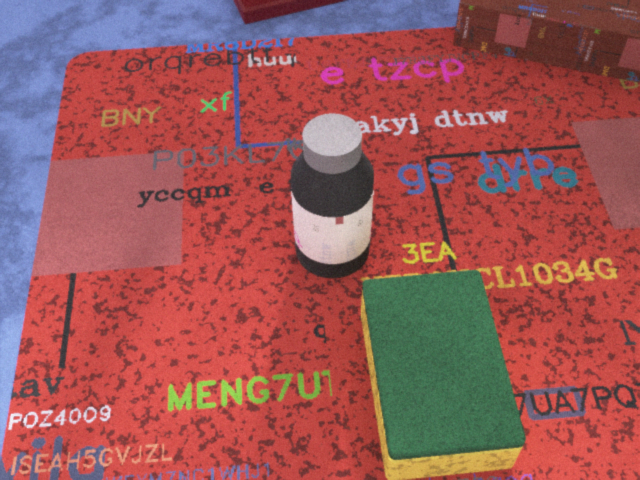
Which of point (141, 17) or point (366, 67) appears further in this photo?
point (141, 17)

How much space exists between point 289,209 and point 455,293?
0.425 ft

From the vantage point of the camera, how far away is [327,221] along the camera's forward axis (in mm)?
408

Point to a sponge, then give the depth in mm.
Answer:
(438, 376), 375 mm

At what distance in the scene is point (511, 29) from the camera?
1.800 feet

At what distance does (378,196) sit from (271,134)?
3.54 inches

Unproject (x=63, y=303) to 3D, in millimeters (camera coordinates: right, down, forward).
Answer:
(-148, 37, 443)

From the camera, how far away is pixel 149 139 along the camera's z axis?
0.522m

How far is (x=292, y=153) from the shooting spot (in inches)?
20.17

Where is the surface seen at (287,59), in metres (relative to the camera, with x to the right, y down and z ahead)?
(-0.024, -0.134, 0.570)

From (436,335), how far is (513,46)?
268 millimetres

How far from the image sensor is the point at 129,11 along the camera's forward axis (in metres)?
0.609

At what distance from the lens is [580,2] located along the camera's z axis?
0.543 metres

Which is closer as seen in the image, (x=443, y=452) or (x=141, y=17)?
(x=443, y=452)

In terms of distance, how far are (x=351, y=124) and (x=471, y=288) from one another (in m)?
0.107

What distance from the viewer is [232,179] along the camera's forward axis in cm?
49.9

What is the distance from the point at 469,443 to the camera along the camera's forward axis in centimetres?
35.4
